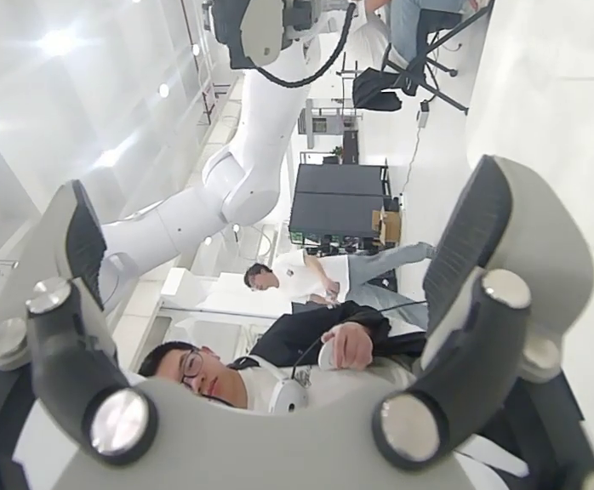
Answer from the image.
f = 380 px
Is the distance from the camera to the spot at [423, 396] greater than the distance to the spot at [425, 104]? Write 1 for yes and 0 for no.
0
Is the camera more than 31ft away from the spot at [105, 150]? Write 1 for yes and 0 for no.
0
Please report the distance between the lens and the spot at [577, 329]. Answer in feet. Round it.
1
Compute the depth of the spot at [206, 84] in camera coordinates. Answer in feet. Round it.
20
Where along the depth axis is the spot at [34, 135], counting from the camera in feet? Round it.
13
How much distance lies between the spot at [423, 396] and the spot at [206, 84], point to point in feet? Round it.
22
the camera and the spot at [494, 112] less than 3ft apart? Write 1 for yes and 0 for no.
1
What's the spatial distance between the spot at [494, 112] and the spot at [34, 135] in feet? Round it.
16
